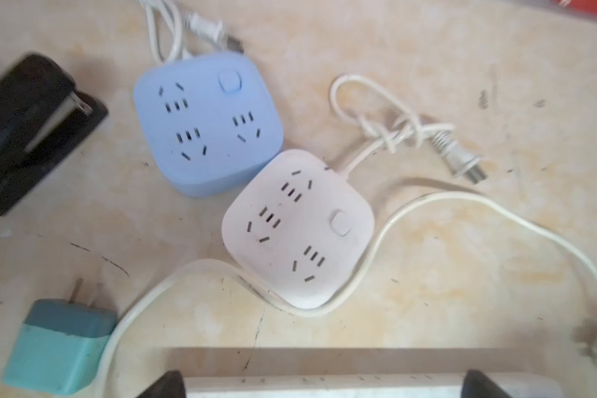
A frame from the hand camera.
> Would the black stapler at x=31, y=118 be in the half of this photo touching the neighbouring image if the neighbour went on the right?
No
> Which side of the photo, bottom or top, should a crop start from so that the black stapler disappears before the teal plug?
Top
> Moving the teal plug away from the photo's centre by pushing: which side is the pusher on, left or right?
Right
